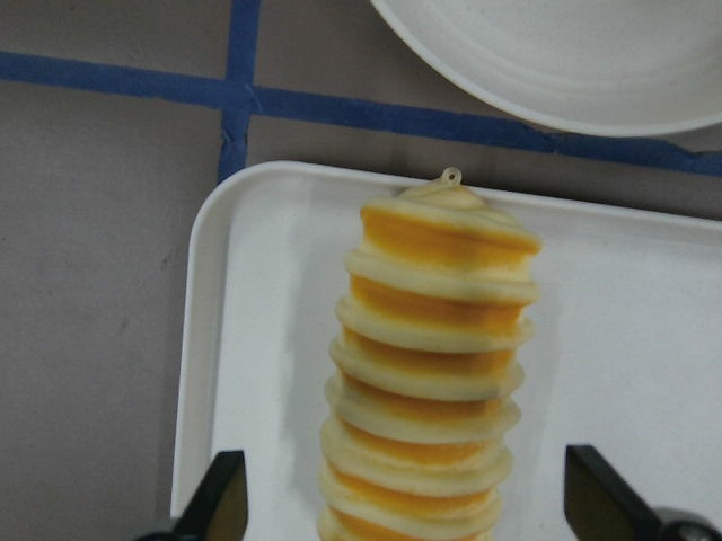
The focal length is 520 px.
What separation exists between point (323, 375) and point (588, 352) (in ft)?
0.333

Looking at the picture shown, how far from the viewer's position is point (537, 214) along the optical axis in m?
0.188

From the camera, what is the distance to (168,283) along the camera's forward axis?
0.658ft

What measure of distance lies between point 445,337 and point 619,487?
5.8 cm

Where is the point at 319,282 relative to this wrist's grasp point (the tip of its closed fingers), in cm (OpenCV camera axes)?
(-2.8, -5.4, 3.6)

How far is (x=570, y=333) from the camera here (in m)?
0.198

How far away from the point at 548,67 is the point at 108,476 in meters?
0.232

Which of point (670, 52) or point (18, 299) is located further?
point (18, 299)

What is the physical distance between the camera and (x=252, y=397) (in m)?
0.207

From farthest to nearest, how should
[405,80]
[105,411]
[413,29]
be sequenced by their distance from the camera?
[105,411], [405,80], [413,29]

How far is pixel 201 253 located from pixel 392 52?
0.098 metres

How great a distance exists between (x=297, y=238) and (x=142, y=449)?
0.110 metres

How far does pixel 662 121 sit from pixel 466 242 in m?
0.072

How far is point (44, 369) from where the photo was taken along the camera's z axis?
0.209 m

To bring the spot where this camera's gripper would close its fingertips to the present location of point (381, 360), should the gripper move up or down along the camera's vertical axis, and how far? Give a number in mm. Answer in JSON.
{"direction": "up", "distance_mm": 31}

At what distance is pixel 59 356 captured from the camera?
208mm

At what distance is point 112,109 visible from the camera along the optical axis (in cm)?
18.8

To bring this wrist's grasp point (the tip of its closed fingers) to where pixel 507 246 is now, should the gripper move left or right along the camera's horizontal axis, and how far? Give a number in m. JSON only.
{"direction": "right", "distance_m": 0.031}

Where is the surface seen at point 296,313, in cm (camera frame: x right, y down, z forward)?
(-2.5, 1.6, 20.0)

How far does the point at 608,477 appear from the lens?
0.411 ft

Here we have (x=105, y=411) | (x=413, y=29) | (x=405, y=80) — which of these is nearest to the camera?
(x=413, y=29)

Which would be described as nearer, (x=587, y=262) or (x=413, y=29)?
(x=413, y=29)

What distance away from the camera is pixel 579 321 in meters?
0.197

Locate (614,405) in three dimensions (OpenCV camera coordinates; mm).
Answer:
(97, 51, 202)

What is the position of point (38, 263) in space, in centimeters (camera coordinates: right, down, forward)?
(-12.4, -0.4, 20.0)

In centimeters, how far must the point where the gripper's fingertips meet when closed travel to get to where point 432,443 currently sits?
1.1

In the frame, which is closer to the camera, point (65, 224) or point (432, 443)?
point (432, 443)
